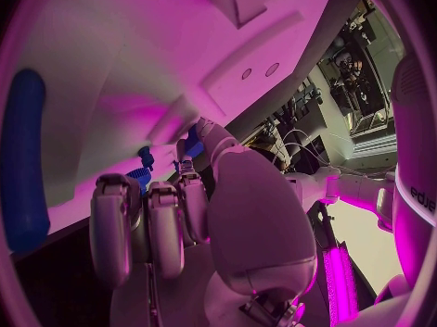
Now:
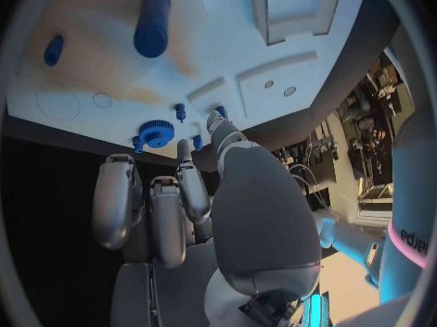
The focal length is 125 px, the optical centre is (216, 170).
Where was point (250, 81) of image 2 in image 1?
[220, 82]
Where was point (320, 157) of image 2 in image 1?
[306, 108]
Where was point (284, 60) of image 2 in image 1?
[261, 36]
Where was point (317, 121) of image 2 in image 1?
[300, 81]
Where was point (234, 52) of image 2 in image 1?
[187, 56]
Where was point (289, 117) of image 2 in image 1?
[271, 90]
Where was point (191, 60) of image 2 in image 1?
[129, 101]
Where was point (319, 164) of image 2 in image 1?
[306, 115]
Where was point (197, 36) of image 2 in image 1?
[119, 68]
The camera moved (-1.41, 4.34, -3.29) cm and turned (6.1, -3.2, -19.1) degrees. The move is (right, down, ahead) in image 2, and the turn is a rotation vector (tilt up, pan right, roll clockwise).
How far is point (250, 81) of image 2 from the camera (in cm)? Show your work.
Match in image 1: (220, 82)
Lens distortion: too large to triangulate
Depth by eye ≈ 13.7 cm
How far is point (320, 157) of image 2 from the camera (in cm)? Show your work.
Match in image 1: (306, 108)
Lens distortion: too large to triangulate
Depth by eye ≈ 106.6 cm
